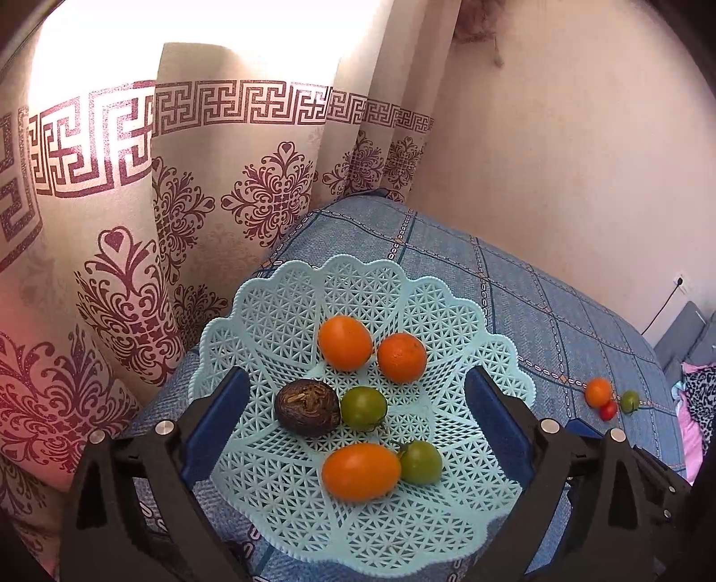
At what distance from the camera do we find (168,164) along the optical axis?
194 millimetres

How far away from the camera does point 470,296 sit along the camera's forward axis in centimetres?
30.8

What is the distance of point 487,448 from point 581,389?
8.26 inches

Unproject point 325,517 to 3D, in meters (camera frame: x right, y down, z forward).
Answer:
(-0.015, 0.115, 0.106)

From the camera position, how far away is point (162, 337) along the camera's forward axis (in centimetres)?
15.3

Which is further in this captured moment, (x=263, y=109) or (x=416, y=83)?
(x=416, y=83)

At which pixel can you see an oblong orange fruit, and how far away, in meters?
(360, 471), 0.119 meters

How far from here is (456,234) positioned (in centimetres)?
46.1

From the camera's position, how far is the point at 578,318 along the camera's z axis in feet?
1.183

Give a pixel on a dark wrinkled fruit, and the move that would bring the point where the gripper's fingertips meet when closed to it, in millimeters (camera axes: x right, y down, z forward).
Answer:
[308,413], offset (-27, 34, 16)

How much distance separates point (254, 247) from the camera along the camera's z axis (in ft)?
1.081

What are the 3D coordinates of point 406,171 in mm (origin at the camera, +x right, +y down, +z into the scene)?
(137, -323, 669)

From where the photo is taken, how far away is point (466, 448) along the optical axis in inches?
6.21

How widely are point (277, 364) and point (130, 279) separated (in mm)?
112

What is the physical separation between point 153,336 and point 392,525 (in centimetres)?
18.5

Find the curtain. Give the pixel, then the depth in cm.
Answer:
[188, 215], 25.8 cm

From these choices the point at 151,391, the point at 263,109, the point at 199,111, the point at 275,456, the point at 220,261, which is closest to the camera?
the point at 275,456

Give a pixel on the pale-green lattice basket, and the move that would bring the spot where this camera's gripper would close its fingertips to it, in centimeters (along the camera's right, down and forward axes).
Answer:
(287, 314), offset (-4.9, -2.0, 6.7)

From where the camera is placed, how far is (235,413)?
0.093m

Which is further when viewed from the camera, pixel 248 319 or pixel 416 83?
pixel 416 83

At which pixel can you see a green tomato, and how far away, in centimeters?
(364, 408), 15.5 centimeters

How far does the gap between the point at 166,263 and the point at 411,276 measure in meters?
0.275
